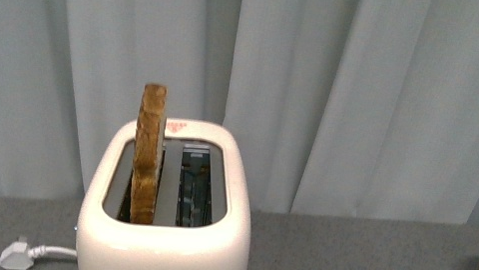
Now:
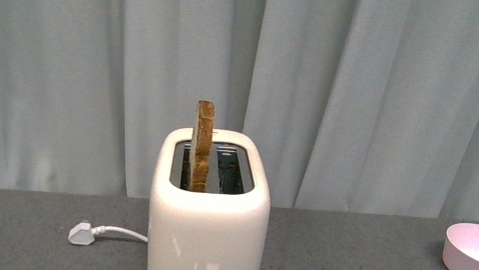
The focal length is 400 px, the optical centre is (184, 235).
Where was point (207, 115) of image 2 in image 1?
[152, 107]
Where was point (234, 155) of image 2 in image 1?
[206, 157]
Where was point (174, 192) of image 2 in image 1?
[107, 225]
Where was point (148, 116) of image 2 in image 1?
[104, 102]
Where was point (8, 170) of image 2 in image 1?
out of view
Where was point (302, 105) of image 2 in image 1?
[301, 86]
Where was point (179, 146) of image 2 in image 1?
[128, 147]
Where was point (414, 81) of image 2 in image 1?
[448, 53]
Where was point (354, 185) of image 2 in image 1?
[365, 186]
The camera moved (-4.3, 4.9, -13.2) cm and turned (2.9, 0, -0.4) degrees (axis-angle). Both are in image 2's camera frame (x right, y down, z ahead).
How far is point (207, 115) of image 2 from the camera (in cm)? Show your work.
Same point in image 1: (152, 107)
Lens distortion: small
With the camera's turn undone = (152, 107) rotated by (-2.9, 0, 0.4) degrees = (153, 129)
Disparity in x = 153 - 207 = -54 px
Pixels from centre = 153 - 184 = -31 px
Depth = (focal length * move right - pixels from centre * move ahead) / disparity = (400 * (-4.3) - (-31) * (-13.2)) / (-54) = (-1720 - 409.2) / (-54) = -2129.2 / (-54) = 39.4 cm
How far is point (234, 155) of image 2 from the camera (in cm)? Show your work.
Same point in image 1: (206, 157)
Lens distortion: small
With the camera's turn undone = (206, 157) rotated by (-2.9, 0, 0.4) degrees = (206, 178)
Disparity in x = 206 - 234 = -28 px
Pixels from centre = 206 - 184 = 22 px
Depth = (focal length * move right - pixels from centre * move ahead) / disparity = (400 * (-4.3) - 22 * (-13.2)) / (-28) = (-1720 - (-290.4)) / (-28) = -1429.6 / (-28) = 51.1 cm
